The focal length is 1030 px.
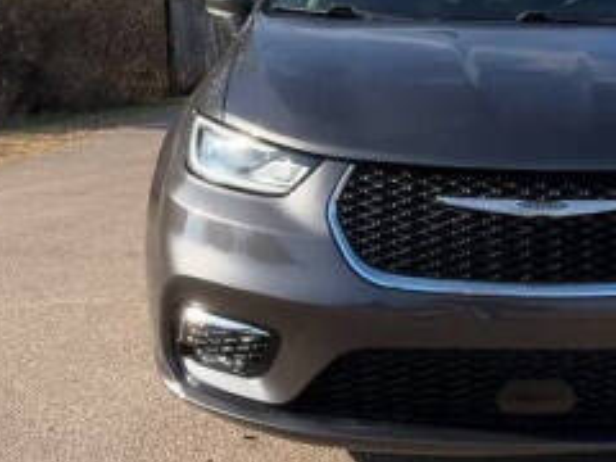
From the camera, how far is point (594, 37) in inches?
127

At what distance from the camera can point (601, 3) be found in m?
3.69

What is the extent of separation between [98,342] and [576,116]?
2200 mm

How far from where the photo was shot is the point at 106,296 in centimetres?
460

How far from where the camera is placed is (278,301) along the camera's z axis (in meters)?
2.47

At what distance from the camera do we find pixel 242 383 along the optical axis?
2585 mm

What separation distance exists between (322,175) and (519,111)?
53 cm

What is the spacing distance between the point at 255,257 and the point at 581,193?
788 mm

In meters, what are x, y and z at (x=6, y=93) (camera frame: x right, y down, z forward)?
(-3.22, -1.54, 11.97)

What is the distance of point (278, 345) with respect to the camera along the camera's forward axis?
2.50m

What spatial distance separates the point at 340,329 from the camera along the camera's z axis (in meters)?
2.40

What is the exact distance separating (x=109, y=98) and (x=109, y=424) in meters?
10.6

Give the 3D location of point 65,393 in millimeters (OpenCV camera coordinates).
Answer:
(-761, 517, 3620)

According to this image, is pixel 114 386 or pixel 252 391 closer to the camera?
pixel 252 391

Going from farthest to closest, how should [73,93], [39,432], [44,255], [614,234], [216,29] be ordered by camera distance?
[216,29]
[73,93]
[44,255]
[39,432]
[614,234]

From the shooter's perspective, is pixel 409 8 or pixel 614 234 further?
pixel 409 8

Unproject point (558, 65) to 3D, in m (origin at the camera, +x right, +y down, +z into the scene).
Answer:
(0.72, -0.48, 2.88)

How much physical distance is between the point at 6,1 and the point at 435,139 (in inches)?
427

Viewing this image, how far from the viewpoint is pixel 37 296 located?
183 inches

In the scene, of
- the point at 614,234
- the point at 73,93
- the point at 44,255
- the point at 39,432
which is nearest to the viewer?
the point at 614,234

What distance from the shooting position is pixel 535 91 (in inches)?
105

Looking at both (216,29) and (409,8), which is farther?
(216,29)

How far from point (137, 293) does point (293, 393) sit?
2.20 m
